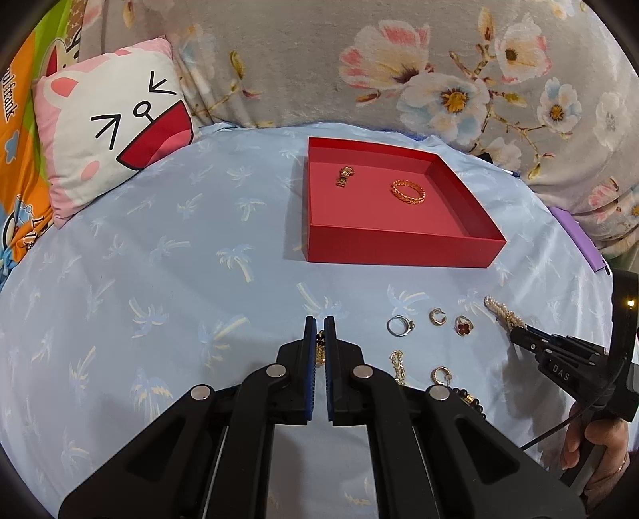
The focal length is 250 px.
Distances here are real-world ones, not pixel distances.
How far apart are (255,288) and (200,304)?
2.12 inches

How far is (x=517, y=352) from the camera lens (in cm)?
18.8

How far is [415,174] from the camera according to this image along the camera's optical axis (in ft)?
1.38

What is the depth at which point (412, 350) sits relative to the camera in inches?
7.53

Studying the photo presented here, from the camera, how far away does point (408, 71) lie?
370mm

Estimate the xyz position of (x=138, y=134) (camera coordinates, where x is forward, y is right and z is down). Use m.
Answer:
(0.311, -0.327, -0.225)

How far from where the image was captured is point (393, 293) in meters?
0.23

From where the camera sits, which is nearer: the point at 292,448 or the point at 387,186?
the point at 292,448

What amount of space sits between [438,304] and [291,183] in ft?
0.85

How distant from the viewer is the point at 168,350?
0.542ft

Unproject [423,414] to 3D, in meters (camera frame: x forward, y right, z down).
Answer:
(0.060, 0.032, 0.048)

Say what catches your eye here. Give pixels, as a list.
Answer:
- cat-face cushion (107, 135)
- gold braided bangle (407, 192)

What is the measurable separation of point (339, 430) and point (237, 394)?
0.381 feet

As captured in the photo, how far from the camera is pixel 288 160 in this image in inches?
15.53

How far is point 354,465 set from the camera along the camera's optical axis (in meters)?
0.12

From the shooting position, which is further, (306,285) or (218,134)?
(218,134)

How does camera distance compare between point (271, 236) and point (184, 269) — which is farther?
point (271, 236)

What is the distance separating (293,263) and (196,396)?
0.19 meters
